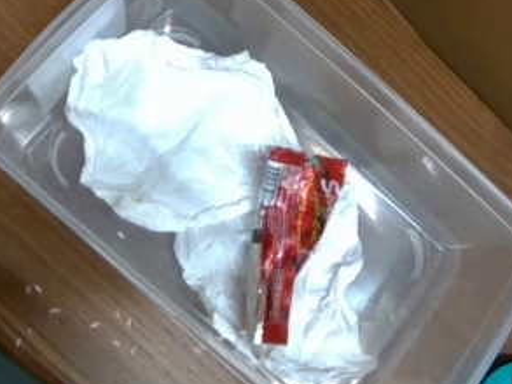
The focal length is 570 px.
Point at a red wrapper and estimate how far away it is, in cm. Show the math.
Location: (303, 178)
Edges: (271, 342), (307, 155)
Span in pixels = sqrt((307 - 271)^2 + (342 - 155)^2) = 190 px
Physical span ≈ 13.2 cm
Distance = focal length * physical span / span in pixels = 570 * 13.2 / 190 = 39.6 cm
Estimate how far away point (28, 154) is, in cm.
39.3
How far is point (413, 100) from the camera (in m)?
0.480
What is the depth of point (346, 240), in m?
0.413
